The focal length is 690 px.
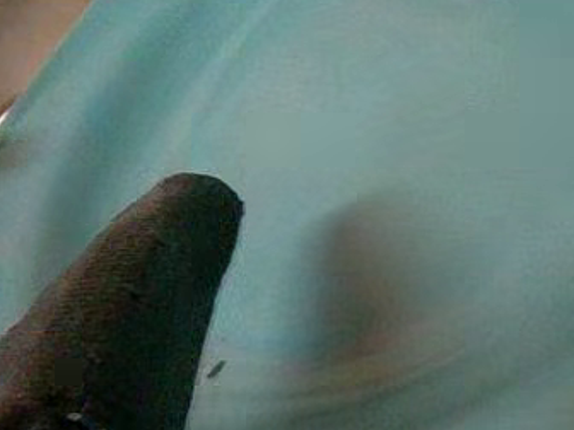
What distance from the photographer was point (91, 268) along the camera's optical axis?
7.9 centimetres

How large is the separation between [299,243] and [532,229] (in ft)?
0.16

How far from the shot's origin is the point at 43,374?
6.8 centimetres

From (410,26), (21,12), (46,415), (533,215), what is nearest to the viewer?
(46,415)

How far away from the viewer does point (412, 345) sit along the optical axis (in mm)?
102

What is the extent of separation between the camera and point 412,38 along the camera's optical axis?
146 millimetres

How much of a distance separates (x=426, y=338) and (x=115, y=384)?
0.158 feet

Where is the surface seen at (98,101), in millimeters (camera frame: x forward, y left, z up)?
(198, 53, 33)

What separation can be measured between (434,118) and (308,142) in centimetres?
3.3

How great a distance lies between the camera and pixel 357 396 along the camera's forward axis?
0.10m

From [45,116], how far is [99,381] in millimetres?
144

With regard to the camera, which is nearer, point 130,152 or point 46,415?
point 46,415

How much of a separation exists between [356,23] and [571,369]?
0.11 meters

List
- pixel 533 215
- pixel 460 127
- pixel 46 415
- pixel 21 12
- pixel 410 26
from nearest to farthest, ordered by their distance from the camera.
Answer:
pixel 46 415
pixel 533 215
pixel 460 127
pixel 410 26
pixel 21 12

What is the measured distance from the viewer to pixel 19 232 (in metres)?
0.17

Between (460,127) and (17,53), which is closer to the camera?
(460,127)

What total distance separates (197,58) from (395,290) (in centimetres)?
11.6

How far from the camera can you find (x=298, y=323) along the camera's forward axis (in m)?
0.12

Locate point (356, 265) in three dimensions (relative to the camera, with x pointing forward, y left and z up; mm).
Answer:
(120, -12, -9)

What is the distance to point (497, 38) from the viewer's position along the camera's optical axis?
0.419 ft

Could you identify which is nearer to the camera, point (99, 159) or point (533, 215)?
point (533, 215)

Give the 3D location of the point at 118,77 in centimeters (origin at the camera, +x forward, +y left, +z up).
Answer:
(20.2, 4.9, 4.0)

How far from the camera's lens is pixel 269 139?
0.16m
